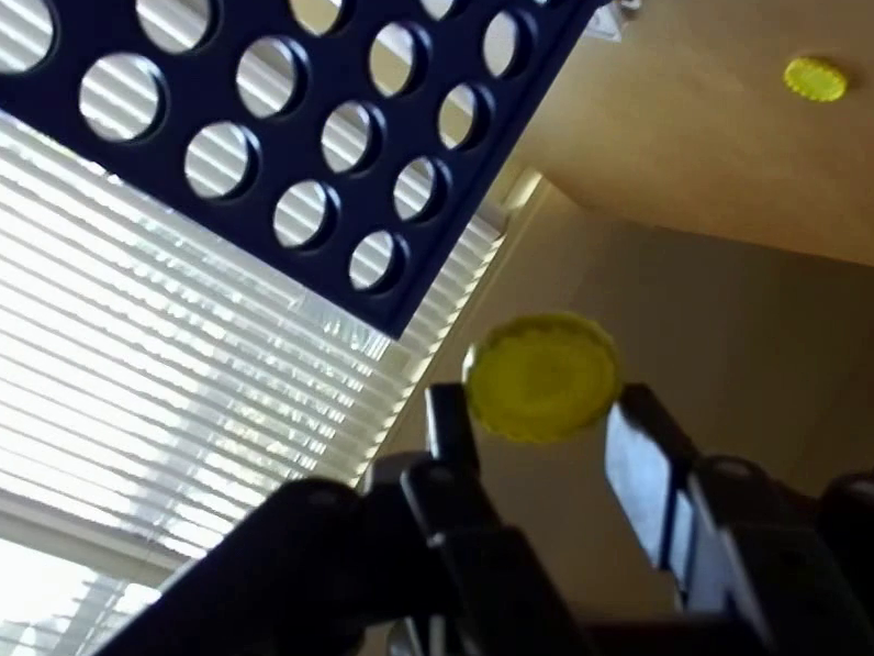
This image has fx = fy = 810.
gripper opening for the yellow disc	30 millimeters
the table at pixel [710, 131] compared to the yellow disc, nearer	the yellow disc
